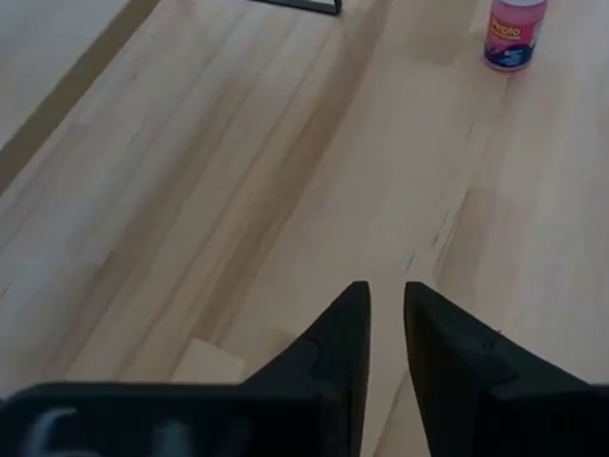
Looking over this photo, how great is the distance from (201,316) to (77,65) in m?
0.16

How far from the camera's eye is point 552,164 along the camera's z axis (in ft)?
0.91

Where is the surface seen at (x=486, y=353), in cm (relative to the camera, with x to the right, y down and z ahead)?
(2.9, 2.0, 6.5)

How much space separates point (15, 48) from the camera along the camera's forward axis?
213 mm

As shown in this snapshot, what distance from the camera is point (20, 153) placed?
191mm

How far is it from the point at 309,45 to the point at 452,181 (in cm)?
18.7

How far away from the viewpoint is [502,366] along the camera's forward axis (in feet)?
0.20

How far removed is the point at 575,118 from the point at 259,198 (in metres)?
0.24

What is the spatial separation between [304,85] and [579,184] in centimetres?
22.6

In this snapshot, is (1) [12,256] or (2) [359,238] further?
(1) [12,256]

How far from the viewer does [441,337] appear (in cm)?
7.3

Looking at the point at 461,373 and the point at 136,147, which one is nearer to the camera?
the point at 461,373

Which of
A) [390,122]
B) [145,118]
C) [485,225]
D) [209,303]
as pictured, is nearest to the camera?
[485,225]

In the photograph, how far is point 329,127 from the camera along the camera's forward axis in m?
0.34

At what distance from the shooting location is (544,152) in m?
0.28

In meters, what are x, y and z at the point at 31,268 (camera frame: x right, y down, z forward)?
(-0.204, 0.031, 0.345)

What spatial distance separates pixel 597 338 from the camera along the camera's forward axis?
8.90 inches

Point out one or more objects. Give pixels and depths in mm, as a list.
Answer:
- pink bottle (515, 28): 287 mm
